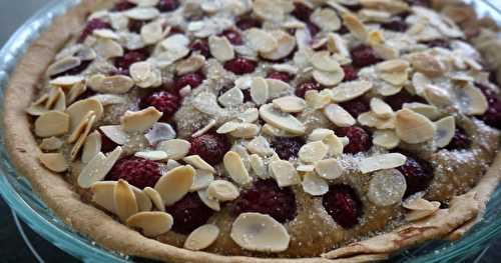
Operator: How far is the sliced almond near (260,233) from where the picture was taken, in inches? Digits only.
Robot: 12.4
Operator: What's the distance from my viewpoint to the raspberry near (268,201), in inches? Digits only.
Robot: 12.7
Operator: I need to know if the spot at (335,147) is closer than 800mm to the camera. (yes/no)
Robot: Yes.
